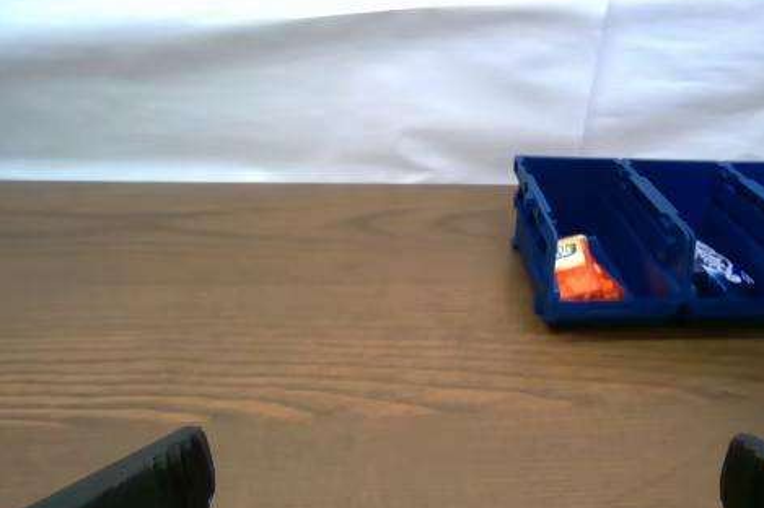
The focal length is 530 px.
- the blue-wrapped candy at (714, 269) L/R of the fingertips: right
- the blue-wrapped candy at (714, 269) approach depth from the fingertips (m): 0.313
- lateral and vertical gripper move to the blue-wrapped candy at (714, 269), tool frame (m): 0.184 right / 0.111 down
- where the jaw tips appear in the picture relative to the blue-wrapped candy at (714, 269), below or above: below
